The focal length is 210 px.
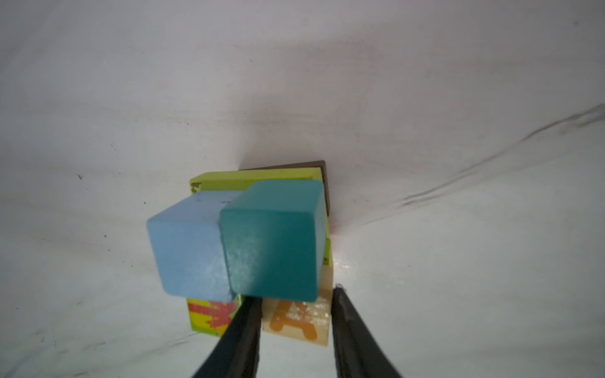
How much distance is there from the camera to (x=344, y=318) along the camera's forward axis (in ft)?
0.24

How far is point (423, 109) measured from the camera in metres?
0.11

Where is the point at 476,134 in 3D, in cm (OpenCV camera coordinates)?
(9.4, -2.2, 10.9)

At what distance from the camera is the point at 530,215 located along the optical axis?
114 millimetres

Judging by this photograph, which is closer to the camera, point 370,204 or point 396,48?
point 396,48

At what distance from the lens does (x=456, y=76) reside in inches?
4.11

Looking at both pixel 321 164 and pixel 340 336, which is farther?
pixel 321 164

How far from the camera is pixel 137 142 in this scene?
0.509 feet

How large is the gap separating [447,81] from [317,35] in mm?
70

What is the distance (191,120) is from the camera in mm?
141

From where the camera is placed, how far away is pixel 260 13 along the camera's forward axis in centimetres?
11.5

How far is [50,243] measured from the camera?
8.32 inches

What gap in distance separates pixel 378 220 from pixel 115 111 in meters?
0.20

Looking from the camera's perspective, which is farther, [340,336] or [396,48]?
[396,48]

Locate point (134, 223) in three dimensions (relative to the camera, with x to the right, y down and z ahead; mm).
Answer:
(-136, 35, 178)

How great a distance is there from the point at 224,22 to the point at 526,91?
6.22 inches

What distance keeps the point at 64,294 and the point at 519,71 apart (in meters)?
0.41
